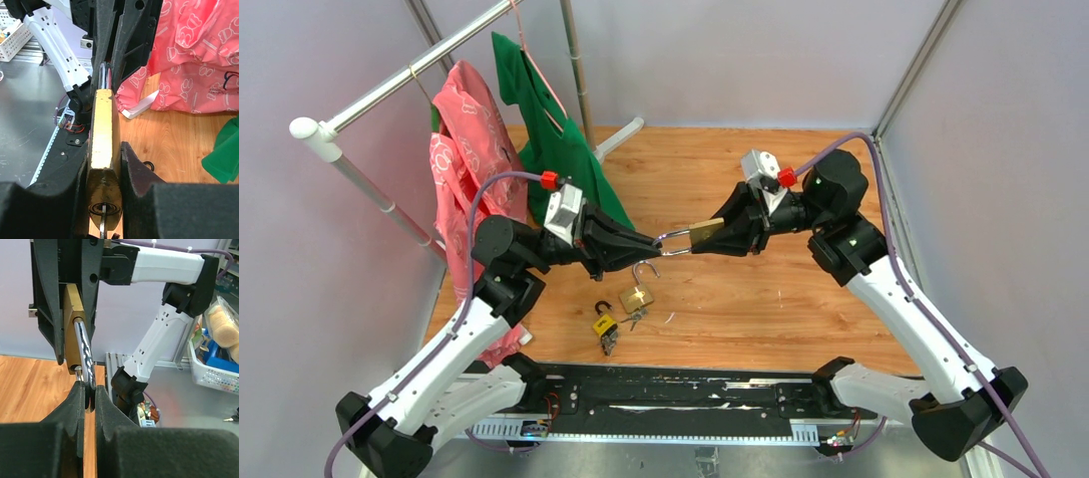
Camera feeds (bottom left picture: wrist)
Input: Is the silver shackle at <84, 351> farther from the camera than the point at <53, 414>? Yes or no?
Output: Yes
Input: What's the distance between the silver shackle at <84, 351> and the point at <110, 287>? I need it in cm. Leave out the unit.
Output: 65.4
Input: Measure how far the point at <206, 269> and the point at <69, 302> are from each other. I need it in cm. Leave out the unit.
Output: 36.5
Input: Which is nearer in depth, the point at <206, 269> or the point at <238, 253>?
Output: point at <206, 269>
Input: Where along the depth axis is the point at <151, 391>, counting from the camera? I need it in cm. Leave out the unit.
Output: 75.6
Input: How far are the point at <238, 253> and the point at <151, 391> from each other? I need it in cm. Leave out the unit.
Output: 495.6
